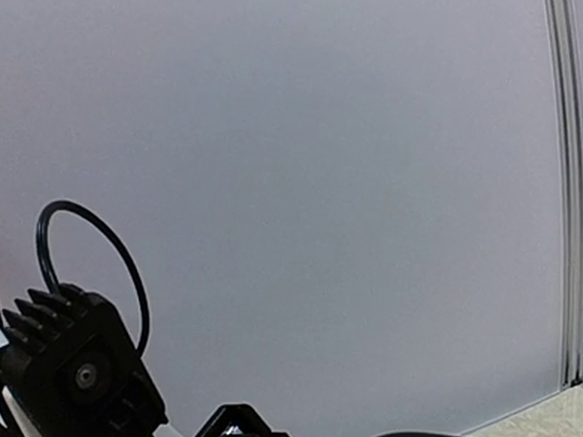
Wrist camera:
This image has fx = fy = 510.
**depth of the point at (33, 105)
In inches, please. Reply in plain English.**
The distance from the camera to the point at (33, 105) is 21.6in.

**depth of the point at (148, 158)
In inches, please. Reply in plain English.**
The distance from the camera to the point at (148, 158) is 23.1in.

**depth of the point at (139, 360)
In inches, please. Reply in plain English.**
The distance from the camera to the point at (139, 360) is 5.5in.

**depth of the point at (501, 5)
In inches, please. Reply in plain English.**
The distance from the camera to the point at (501, 5) is 25.1in.

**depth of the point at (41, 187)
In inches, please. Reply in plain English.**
The distance from the camera to the point at (41, 187) is 22.3in.

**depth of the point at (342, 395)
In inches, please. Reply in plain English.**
The distance from the camera to the point at (342, 395) is 27.3in.

